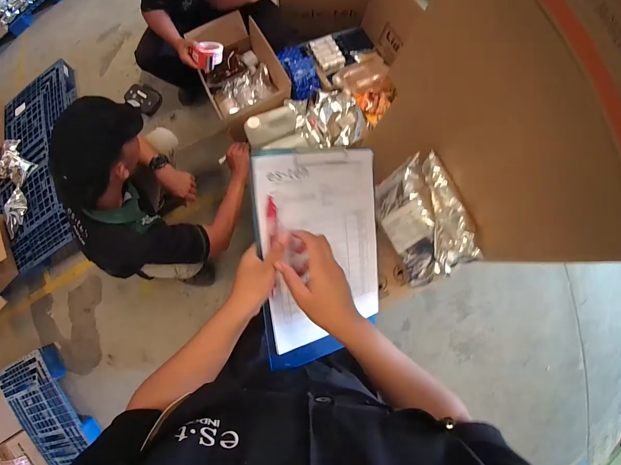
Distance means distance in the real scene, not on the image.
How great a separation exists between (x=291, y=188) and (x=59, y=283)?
1569 millimetres

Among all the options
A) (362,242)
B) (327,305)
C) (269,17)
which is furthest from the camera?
(269,17)

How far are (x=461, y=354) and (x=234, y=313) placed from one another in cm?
147.3

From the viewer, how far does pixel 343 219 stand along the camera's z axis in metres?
0.509

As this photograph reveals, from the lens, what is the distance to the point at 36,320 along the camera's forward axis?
3.999ft

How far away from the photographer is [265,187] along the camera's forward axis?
0.425m

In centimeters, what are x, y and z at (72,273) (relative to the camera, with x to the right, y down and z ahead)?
(-122.2, 21.7, 129.7)

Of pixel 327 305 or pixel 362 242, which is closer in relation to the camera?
pixel 327 305

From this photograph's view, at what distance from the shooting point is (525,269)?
58.68 inches

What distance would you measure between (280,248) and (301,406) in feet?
0.776

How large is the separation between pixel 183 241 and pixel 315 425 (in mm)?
734

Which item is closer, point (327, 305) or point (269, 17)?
point (327, 305)

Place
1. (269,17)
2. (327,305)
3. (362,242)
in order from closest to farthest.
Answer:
(327,305)
(362,242)
(269,17)

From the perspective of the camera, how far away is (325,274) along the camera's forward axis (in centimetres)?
40.3

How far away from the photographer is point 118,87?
4.405 ft

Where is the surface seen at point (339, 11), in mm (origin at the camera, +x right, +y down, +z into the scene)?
(130, -1062, 1272)

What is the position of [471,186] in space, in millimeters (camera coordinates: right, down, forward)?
(335, -95, 606)

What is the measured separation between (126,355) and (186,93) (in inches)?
51.31

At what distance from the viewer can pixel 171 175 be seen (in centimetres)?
84.9

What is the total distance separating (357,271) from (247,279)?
0.208m

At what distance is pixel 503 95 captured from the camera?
485 mm

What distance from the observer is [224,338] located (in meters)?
0.383
